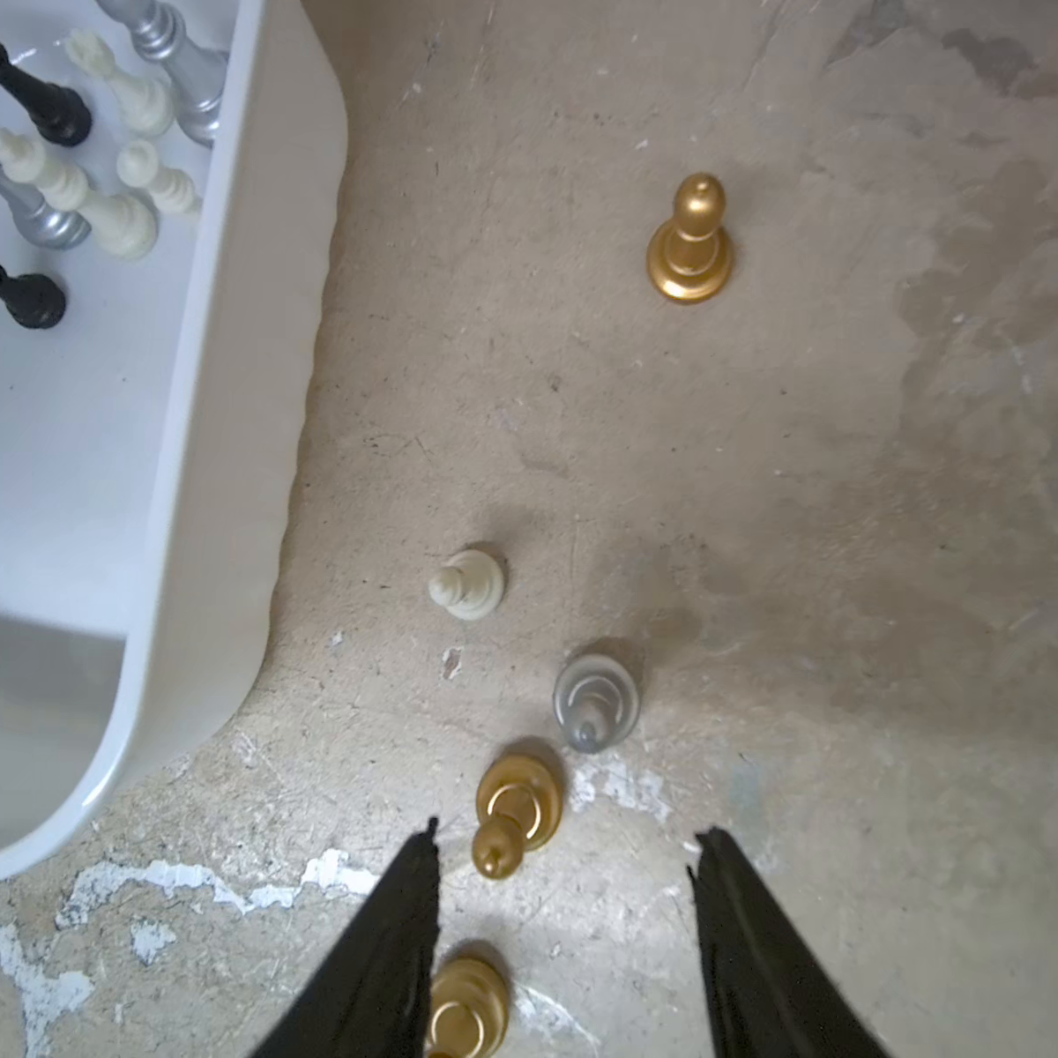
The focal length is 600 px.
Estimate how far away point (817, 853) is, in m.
0.170
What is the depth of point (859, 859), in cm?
16.9
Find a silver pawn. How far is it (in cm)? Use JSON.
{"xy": [53, 229], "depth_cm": 19.7}
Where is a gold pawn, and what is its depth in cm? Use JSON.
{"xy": [688, 258], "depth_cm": 17.0}
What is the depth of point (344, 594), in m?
0.190
